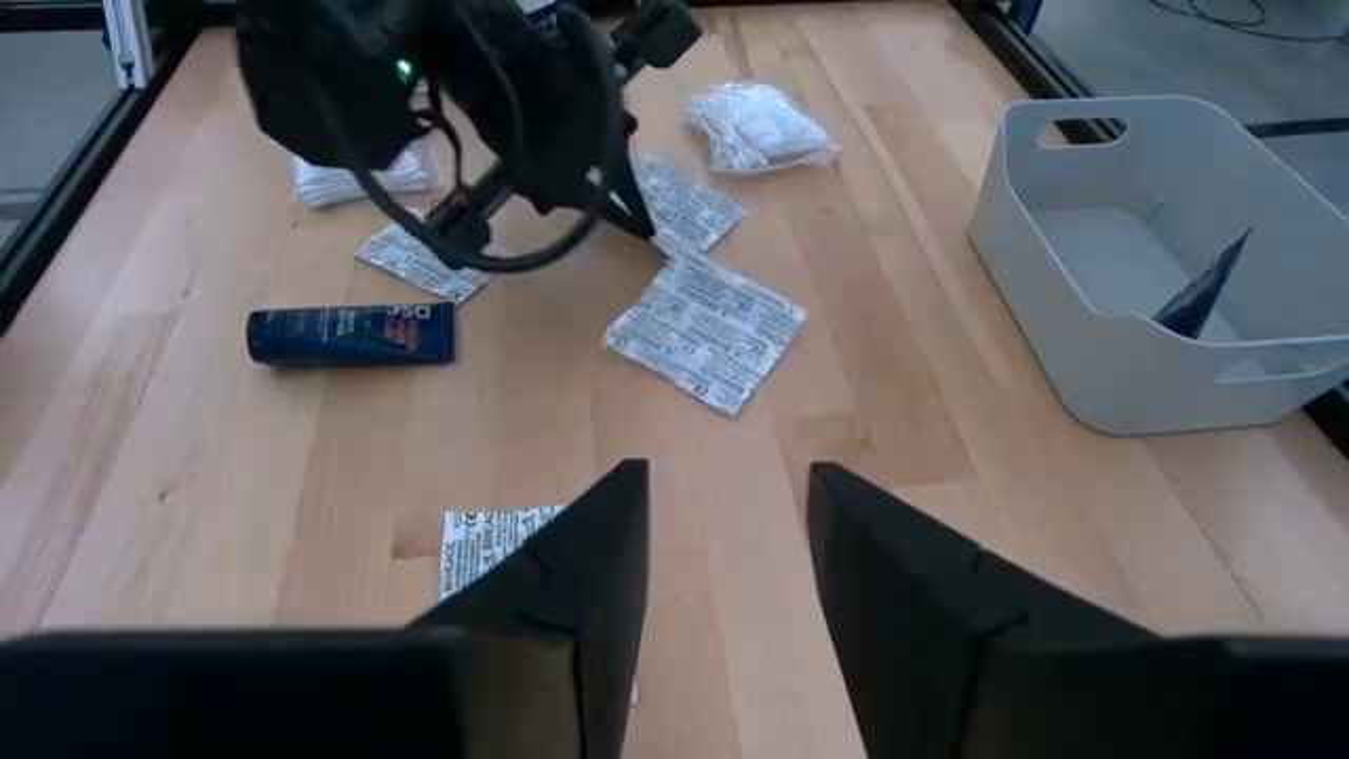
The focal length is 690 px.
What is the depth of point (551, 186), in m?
0.362
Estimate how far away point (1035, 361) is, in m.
0.385
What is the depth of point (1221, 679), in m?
0.037
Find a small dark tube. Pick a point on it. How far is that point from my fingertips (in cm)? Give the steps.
Where the fingertips would meet: pixel (736, 495), depth ≈ 10.9 cm
Small dark tube: pixel (344, 336), depth ≈ 36.4 cm
Forward = object depth - fingertip depth = 36.4 - 10.9 = 25.5 cm
Right of the fingertips ≈ -18.4 cm
Down from the fingertips ≈ -4.1 cm
Straight-line distance = √(forward² + right² + down²) = √(25.5² + (-18.4)² + (-4.1)²) = 31.7 cm
